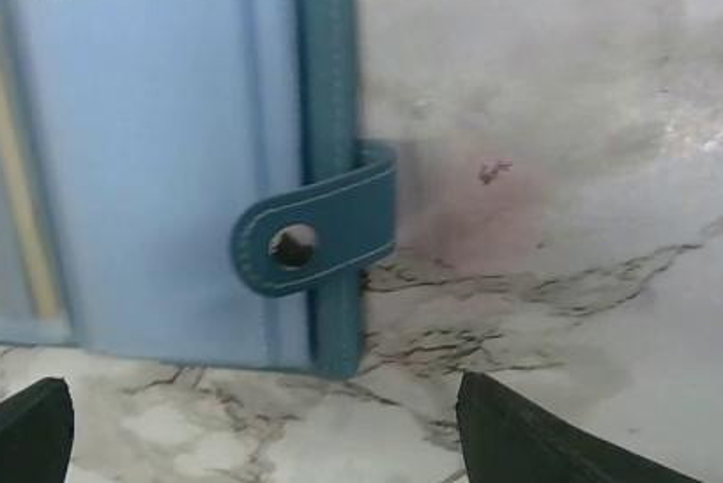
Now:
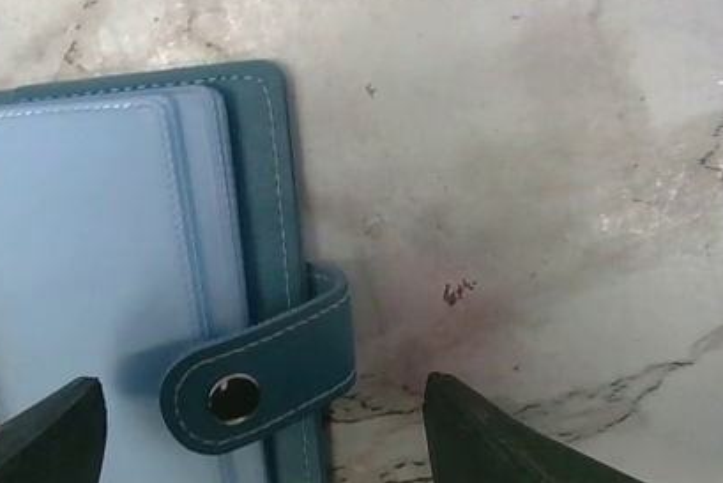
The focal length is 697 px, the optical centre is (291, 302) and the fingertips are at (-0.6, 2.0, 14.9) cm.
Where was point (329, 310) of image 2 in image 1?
[375, 178]
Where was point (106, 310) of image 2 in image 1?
[172, 173]
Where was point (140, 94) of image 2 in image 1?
out of view
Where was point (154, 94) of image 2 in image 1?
out of view
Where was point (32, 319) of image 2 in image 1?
[103, 181]
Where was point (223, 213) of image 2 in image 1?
[285, 87]
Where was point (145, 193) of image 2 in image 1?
[215, 66]
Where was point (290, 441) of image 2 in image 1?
[331, 307]
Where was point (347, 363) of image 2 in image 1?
[387, 231]
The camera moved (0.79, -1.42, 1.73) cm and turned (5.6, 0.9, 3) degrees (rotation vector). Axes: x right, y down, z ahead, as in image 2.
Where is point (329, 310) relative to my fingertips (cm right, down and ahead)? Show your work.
Match in image 1: (375, 178)
Lens distortion: small
With the camera's turn undone = (375, 178) rotated by (-5.6, -0.9, -3) degrees = (358, 244)
Disparity in y = 244 - 310 = -66 px
Pixels from centre = 244 - 302 = -58 px
Depth = (focal length * move down - pixels from centre * move ahead) / disparity = (697 * (-1.42) - (-58) * 1.73) / (-66) = (-989.74 - (-100.34)) / (-66) = -889.4 / (-66) = 13.5 cm
Right of the camera = (x - centre x) * depth / focal length = (329 - 291) * 13.5 / 697 = 0.7 cm
Down from the camera = (y - centre y) * depth / focal length = (310 - 302) * 13.5 / 697 = 0.2 cm
Offset = (right, down, depth) - fingertips = (0.7, 0.2, 13.5) - (-0.6, 2.0, 14.9) = (1.3, -1.8, -1.4) cm
Between the fingers? no
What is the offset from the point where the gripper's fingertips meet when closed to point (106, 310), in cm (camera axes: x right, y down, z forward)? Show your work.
Match in image 1: (172, 173)
Lens distortion: small
With the camera's turn undone = (172, 173) rotated by (-5.6, -0.9, -3) degrees = (158, 249)
Disparity in y = 249 - 310 = -61 px
Pixels from centre = 249 - 302 = -53 px
Depth = (focal length * move down - pixels from centre * move ahead) / disparity = (697 * (-1.42) - (-53) * 1.73) / (-61) = (-989.74 - (-91.69)) / (-61) = -898.05 / (-61) = 14.7 cm
Right of the camera = (x - centre x) * depth / focal length = (106 - 291) * 14.7 / 697 = -3.9 cm
Down from the camera = (y - centre y) * depth / focal length = (310 - 302) * 14.7 / 697 = 0.2 cm
Offset = (right, down, depth) - fingertips = (-3.9, 0.2, 14.7) - (-0.6, 2.0, 14.9) = (-3.3, -1.8, -0.2) cm
Between the fingers? maybe
